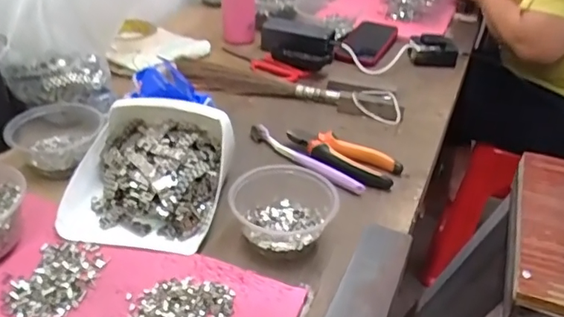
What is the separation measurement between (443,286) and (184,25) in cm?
71.9

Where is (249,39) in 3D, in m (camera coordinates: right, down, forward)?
(-0.064, -0.234, 0.996)

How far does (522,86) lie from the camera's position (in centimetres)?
109.9

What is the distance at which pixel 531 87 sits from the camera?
1.096 m

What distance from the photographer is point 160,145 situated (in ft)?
1.793

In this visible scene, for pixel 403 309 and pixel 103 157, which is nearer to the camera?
pixel 103 157

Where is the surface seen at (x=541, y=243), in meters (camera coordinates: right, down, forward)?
(0.302, 0.099, 0.588)

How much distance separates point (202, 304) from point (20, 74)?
1.300 feet

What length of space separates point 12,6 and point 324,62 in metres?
0.470

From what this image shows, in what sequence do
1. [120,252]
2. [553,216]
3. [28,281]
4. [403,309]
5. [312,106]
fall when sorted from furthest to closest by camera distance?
[403,309]
[312,106]
[553,216]
[120,252]
[28,281]

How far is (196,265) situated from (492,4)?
1.128 m

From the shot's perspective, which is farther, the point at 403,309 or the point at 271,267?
the point at 403,309

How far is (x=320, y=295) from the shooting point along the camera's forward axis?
1.524ft

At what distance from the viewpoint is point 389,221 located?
55.3 centimetres

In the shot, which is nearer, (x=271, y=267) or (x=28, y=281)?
(x=28, y=281)

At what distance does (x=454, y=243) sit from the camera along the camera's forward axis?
4.451 ft

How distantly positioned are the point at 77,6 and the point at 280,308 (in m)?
0.488

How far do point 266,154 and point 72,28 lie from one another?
1.017ft

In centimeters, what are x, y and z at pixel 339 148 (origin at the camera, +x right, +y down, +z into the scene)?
(7.3, -1.3, 63.5)

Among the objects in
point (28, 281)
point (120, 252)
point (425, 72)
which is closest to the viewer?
point (28, 281)

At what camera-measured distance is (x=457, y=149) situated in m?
1.397

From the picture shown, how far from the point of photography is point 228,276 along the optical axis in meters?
0.462

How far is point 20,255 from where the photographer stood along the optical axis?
470 millimetres
